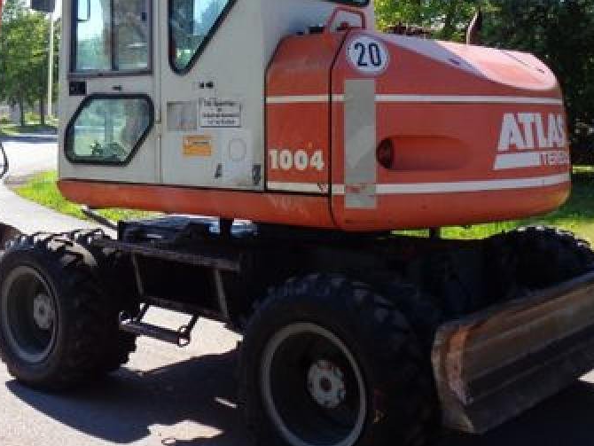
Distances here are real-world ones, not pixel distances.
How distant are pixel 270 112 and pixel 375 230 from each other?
87 cm

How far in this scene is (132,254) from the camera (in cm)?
513

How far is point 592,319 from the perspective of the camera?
15.2ft

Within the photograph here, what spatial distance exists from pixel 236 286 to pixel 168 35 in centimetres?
157

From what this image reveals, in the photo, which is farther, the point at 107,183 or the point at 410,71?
the point at 107,183

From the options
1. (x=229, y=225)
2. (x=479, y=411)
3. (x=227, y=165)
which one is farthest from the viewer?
(x=229, y=225)

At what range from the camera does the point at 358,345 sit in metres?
3.68

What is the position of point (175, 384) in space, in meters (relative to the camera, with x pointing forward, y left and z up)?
(5.56, 0.87, -1.14)

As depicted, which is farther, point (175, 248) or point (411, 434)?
point (175, 248)

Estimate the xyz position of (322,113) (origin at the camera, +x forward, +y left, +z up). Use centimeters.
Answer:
(396, -13, 56)

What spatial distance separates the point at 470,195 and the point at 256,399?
1553mm

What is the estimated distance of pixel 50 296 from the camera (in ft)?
17.4

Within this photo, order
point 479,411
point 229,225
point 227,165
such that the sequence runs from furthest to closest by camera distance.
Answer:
point 229,225 > point 227,165 > point 479,411

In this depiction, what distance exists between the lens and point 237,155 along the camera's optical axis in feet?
14.3

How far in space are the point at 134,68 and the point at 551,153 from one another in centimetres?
259

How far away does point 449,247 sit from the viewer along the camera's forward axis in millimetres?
4861

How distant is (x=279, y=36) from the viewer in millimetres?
4289

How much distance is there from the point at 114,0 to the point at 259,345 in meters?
2.46

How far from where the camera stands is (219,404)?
5.19 m

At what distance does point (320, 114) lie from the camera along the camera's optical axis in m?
3.97

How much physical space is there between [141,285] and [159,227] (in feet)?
1.62

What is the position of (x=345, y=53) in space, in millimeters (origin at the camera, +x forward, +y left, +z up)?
(3926, -245, 865)

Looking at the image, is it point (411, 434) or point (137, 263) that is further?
point (137, 263)
